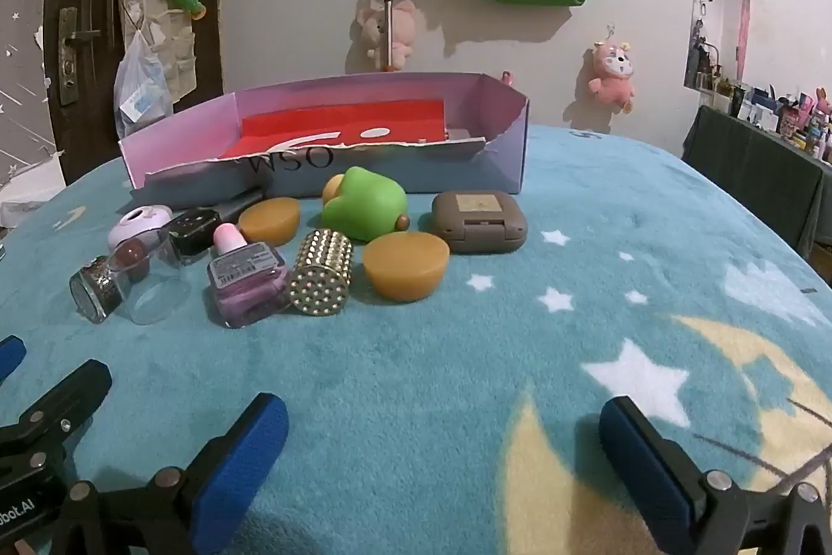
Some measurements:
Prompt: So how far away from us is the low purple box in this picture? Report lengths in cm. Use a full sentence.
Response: The depth at the low purple box is 22.3 centimeters.

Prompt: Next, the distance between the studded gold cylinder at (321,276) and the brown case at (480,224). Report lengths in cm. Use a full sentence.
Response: The studded gold cylinder and the brown case sit about 8.2 centimeters from each other.

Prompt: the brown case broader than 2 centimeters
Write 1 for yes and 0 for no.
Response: 1

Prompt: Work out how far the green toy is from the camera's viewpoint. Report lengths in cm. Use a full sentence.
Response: The distance between the lens and the green toy is 18.2 centimeters.

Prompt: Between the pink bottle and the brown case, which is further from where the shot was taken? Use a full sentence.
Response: Looking at the brown case and the pink bottle, the one further back is the brown case.

